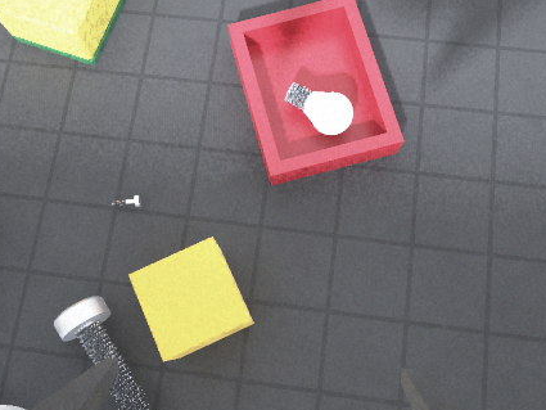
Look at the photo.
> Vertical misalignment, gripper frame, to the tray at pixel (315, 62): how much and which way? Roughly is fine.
up: 11 centimetres
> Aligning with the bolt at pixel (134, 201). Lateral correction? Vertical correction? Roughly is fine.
left: 8 centimetres, up: 2 centimetres
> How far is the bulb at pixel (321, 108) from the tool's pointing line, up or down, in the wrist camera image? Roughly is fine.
up: 8 centimetres
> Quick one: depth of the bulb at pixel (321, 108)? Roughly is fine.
about 30 centimetres
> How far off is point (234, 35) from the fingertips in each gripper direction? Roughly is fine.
left: 2 centimetres, up: 12 centimetres, forward: 20 centimetres
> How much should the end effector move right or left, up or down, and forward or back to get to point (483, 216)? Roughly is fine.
right: 14 centimetres, up: 1 centimetre, forward: 17 centimetres
